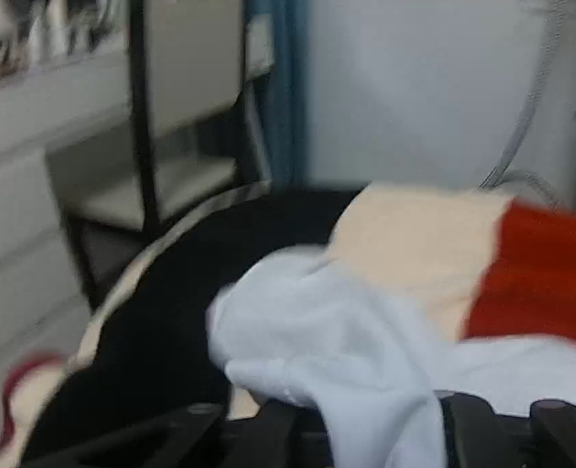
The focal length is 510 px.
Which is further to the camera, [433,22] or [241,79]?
[433,22]

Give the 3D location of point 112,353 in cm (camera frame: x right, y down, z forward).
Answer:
(-9.2, 6.0, 24.5)

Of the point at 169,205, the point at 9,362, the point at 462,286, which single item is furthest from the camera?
the point at 169,205

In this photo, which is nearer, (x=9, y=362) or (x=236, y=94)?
(x=9, y=362)

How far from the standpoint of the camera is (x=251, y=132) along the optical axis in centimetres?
144.5

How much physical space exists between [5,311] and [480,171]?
1331 mm

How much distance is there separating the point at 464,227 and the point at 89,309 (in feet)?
3.23

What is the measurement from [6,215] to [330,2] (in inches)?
46.61

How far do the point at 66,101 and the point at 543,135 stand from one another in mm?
1153

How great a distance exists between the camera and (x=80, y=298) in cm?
108.1

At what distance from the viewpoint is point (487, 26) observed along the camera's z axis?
127.1 centimetres

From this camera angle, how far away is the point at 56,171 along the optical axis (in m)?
1.12

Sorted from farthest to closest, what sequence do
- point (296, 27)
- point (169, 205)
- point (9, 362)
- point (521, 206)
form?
point (296, 27) → point (169, 205) → point (9, 362) → point (521, 206)

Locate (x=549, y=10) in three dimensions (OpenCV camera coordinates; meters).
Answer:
(0.678, -0.616, 1.133)

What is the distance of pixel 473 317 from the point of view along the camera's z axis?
0.27 metres

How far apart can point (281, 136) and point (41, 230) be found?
917mm

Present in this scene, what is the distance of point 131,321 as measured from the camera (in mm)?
266

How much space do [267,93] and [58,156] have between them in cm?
75.1

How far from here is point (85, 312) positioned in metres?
1.09

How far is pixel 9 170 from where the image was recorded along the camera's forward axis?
0.89m

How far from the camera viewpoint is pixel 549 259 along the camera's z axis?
0.29 m

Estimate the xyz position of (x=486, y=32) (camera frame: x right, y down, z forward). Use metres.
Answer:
(0.545, -0.581, 1.276)

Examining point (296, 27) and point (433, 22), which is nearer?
point (433, 22)
